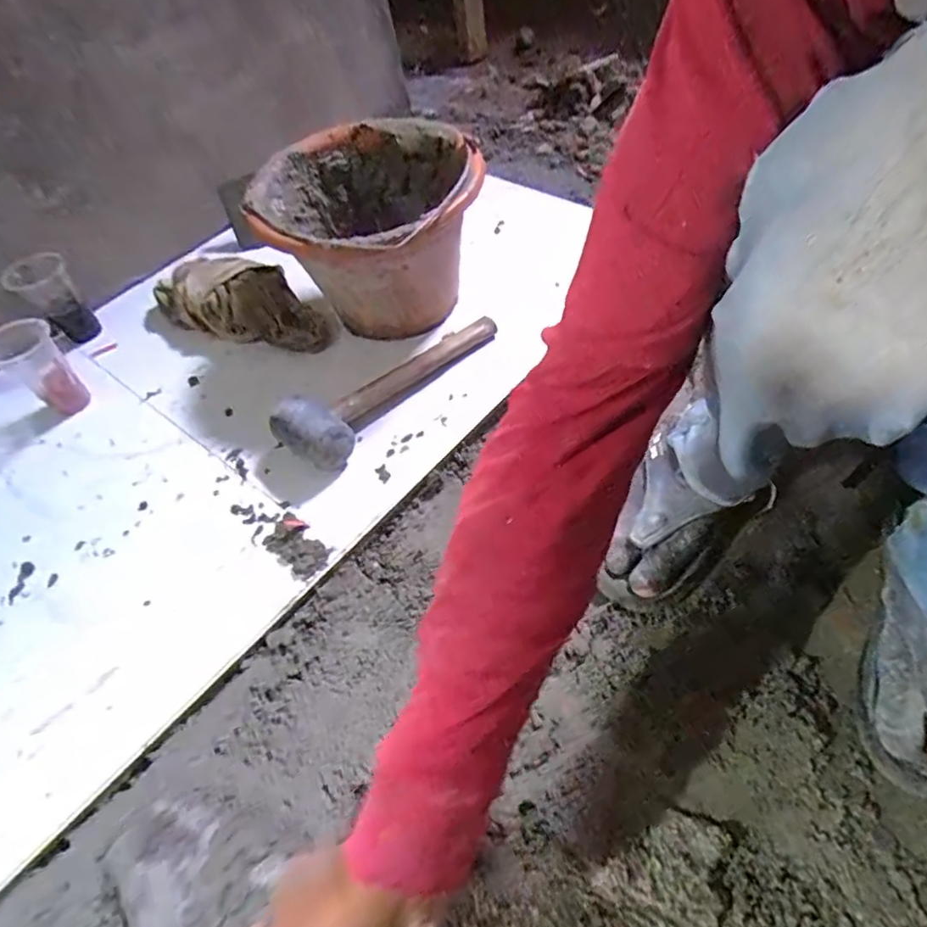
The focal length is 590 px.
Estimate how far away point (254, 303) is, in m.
0.713
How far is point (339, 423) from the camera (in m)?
0.615
